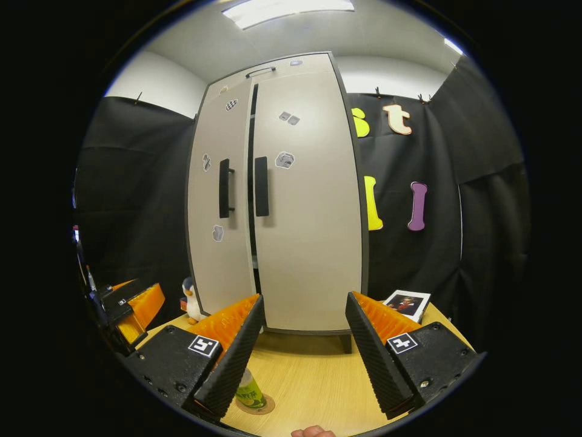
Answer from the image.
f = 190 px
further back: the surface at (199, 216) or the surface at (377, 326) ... surface at (199, 216)
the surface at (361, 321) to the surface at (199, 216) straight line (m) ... 0.426
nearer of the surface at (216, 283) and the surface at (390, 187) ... surface at (216, 283)
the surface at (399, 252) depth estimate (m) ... 0.759
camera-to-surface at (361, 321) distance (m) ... 0.095
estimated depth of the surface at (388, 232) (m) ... 0.772
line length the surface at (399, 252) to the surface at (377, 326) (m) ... 0.832
